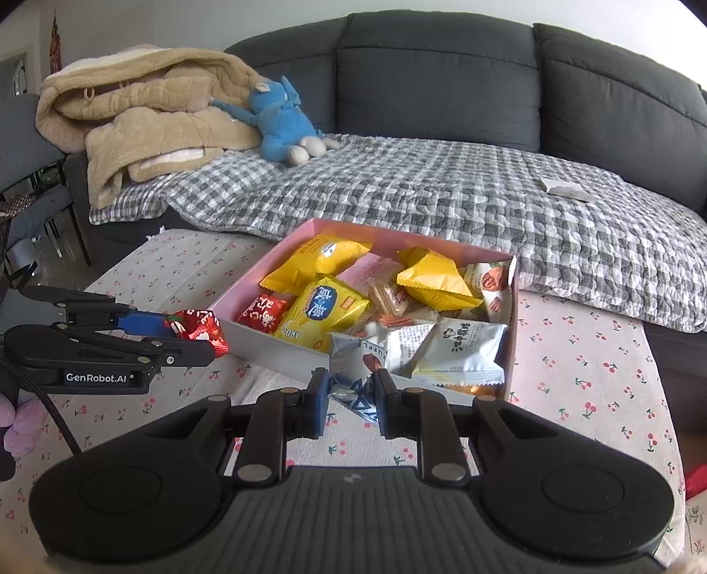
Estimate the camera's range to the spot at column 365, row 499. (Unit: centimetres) 5.0 centimetres
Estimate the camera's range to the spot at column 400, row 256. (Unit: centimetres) 34.1 centimetres
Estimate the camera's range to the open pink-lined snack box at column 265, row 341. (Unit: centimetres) 25.0 centimetres
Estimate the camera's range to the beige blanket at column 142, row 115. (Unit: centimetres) 64.1 centimetres
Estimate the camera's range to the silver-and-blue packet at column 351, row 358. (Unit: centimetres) 14.1 centimetres
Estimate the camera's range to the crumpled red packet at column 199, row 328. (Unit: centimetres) 21.5 centimetres
